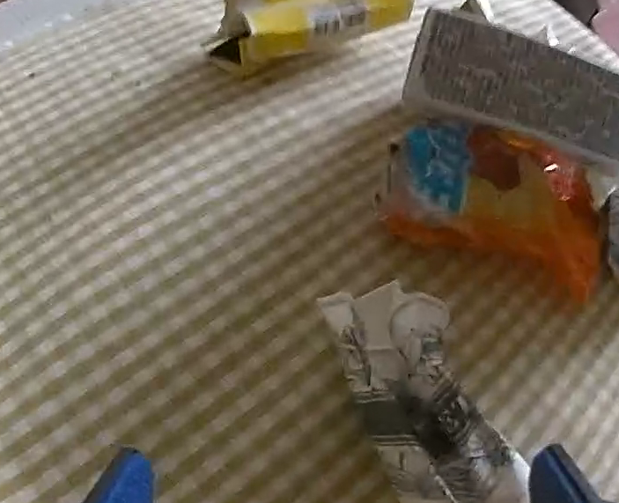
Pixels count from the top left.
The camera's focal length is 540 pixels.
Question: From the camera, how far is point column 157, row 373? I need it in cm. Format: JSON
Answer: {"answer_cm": 18.6}

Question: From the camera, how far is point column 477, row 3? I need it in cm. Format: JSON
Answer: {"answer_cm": 22.3}

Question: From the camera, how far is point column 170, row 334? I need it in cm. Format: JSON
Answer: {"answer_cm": 19.5}

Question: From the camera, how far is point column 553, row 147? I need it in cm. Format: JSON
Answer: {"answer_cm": 17.9}

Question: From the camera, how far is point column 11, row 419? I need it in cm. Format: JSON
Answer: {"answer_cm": 16.4}

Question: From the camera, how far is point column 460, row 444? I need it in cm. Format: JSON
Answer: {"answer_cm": 15.9}

